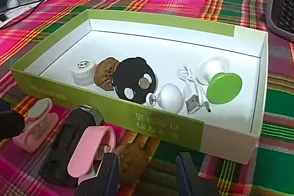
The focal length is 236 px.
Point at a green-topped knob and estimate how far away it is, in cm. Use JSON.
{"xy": [222, 82], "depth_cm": 18.3}
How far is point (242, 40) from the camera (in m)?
0.238
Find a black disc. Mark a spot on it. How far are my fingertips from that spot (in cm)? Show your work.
Where the fingertips would meet: pixel (147, 165), depth ≈ 12.9 cm
Black disc: pixel (135, 78), depth ≈ 20.1 cm
Forward = object depth - fingertip depth = 20.1 - 12.9 = 7.2 cm
Right of the fingertips ≈ -1.0 cm
Down from the fingertips ≈ -5.6 cm
Distance = sqrt(forward^2 + right^2 + down^2) = sqrt(7.2^2 + (-1.0)^2 + (-5.6)^2) = 9.2 cm
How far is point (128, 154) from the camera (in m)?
0.149
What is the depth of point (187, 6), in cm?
36.7
